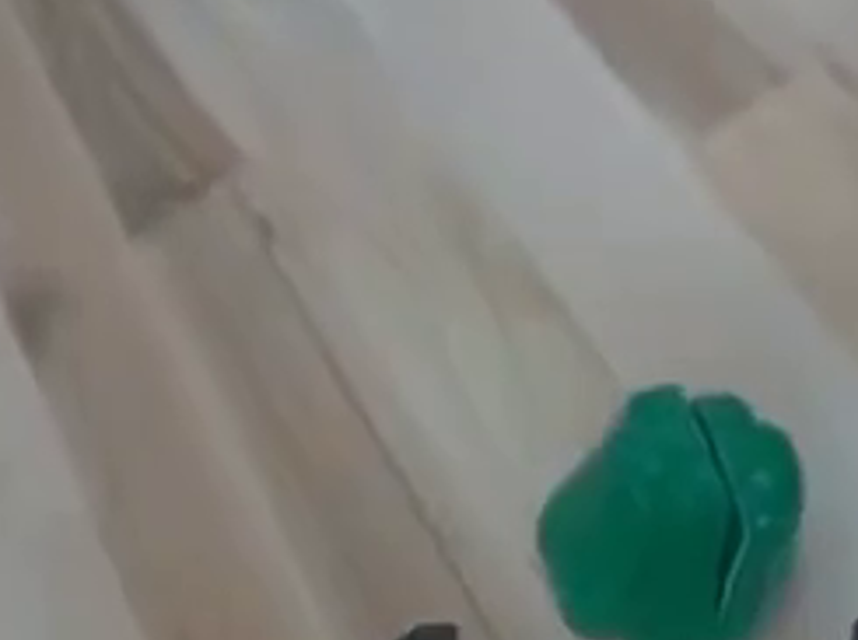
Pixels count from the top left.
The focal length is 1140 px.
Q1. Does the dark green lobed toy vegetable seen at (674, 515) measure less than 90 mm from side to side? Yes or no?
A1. yes

